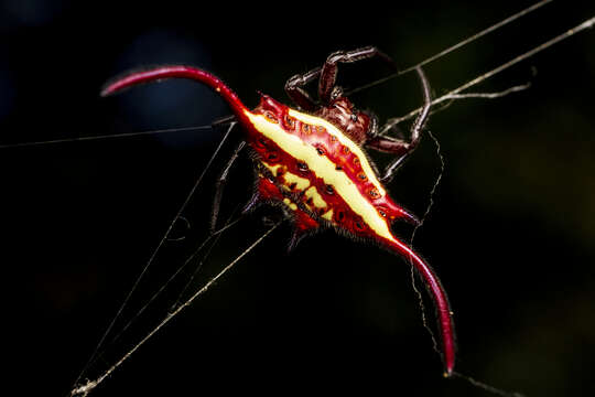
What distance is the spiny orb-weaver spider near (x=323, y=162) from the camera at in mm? 28
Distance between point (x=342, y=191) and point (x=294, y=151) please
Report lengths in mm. 3
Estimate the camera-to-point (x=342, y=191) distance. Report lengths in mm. 29
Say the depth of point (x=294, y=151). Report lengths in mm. 28
